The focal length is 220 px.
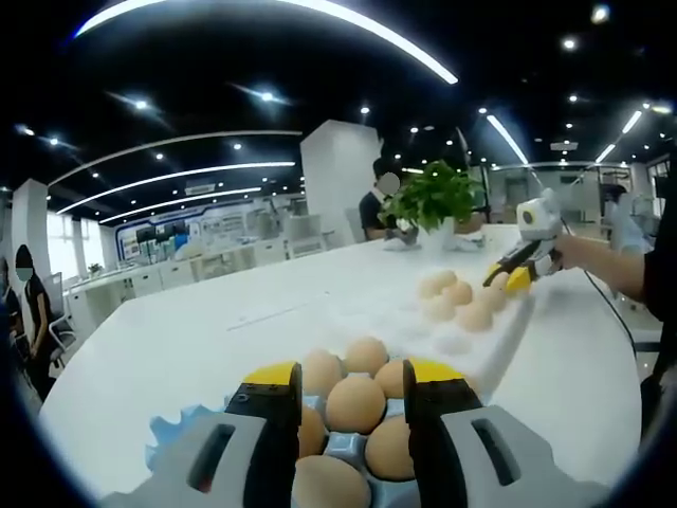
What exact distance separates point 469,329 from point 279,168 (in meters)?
5.470

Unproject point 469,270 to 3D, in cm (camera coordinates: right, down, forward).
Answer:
(31.3, 3.2, 51.8)

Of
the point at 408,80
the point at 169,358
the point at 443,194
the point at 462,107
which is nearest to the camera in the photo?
the point at 169,358

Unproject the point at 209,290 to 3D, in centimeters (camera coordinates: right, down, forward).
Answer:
(-47.0, 11.2, 65.7)

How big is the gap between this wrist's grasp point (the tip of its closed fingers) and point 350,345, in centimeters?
8.4

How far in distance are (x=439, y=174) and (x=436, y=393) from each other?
0.787 m

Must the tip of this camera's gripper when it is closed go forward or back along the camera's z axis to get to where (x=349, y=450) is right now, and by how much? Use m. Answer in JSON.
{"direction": "back", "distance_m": 0.032}

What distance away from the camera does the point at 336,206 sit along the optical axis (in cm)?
344.0

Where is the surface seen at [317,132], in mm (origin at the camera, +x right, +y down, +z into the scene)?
(-511, -2148, 3411)

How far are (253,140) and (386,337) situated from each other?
4.535 metres

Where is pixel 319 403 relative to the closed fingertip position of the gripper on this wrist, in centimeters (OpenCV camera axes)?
(-1.7, 5.4, 1.1)

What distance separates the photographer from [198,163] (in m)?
3.595

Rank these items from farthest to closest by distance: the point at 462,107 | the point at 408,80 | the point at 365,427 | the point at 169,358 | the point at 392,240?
1. the point at 462,107
2. the point at 408,80
3. the point at 392,240
4. the point at 169,358
5. the point at 365,427

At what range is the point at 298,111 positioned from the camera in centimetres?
310.7

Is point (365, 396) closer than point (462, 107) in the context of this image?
Yes

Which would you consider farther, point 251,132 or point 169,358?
point 251,132

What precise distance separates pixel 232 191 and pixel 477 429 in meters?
5.692

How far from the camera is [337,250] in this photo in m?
1.139

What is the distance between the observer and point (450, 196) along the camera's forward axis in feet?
2.293

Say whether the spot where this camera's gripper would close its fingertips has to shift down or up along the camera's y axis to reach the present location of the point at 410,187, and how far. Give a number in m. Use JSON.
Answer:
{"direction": "up", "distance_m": 0.313}

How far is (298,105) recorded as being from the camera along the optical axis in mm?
2945

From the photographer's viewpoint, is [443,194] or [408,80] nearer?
[443,194]

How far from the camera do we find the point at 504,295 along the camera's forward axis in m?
0.248

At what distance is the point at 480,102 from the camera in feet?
8.784

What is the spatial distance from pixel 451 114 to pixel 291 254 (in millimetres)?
3774

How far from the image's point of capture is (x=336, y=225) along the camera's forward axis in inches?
138.87

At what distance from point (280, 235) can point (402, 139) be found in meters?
3.078
